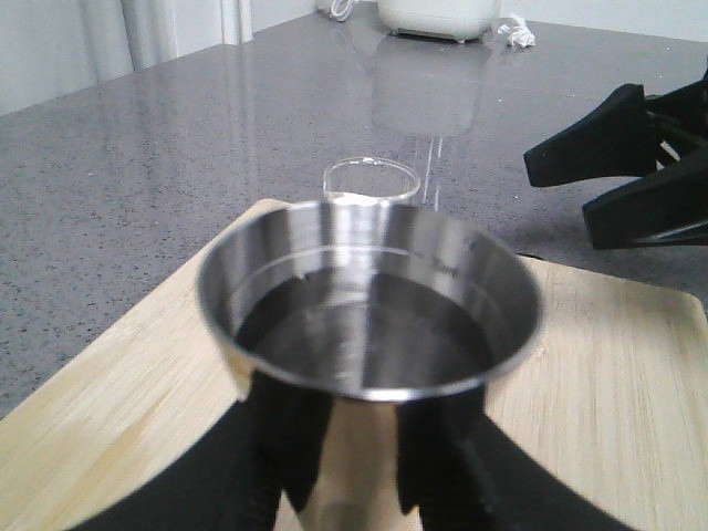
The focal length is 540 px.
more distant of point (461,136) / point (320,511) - Point (461,136)
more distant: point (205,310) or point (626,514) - Point (626,514)
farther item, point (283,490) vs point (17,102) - Point (17,102)
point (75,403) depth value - 22 centimetres
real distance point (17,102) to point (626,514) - 61 centimetres
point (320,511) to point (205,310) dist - 4 centimetres
